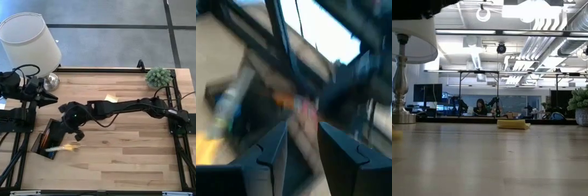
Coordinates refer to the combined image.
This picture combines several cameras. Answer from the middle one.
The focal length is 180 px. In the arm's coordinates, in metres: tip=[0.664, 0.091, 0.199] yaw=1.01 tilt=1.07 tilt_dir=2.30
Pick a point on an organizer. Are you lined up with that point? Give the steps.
Organizer: at (246, 111)
Where the gripper would land, going straight down: (234, 184)
Gap right in the picture ≈ -0.006 m (measured parallel to the ground, though from here the point appears right of the landing spot)
Gap up in the picture ≈ 0.103 m
Picture right, in the arm's axes = (cos(yaw), sin(yaw)) = (cos(1.01), sin(1.01)) = (0.532, 0.847)
Picture up, in the arm's axes = (-sin(yaw), cos(yaw)) = (-0.847, 0.532)
Move = gap right * picture right + gap up * picture up = -0.006 * (0.532, 0.847) + 0.103 * (-0.847, 0.532) = (-0.090, 0.050) m
New position = tip + move = (0.664, 0.091) + (-0.090, 0.050) = (0.574, 0.141) m
Length of the move = sqrt((-0.090)^2 + 0.050^2) = 0.103 m
Lined up (within 0.02 m)? 0.103 >= 0.02, so no
